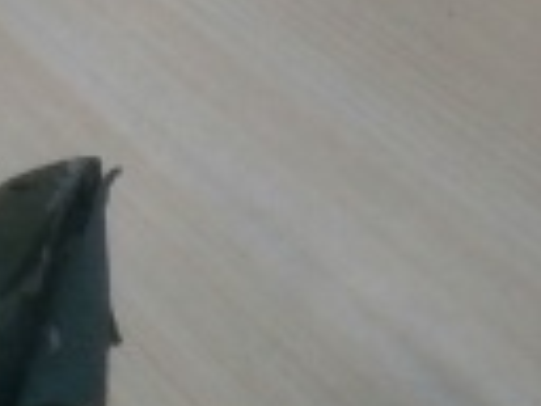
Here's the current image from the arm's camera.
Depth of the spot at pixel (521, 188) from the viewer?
I'd say 0.155m.

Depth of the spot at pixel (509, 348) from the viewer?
I'd say 0.142m.

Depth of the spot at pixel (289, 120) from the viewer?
I'd say 0.166m.

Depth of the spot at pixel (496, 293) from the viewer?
I'd say 0.146m.

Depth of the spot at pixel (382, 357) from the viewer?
I'd say 0.143m.

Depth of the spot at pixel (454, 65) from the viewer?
I'd say 0.169m.

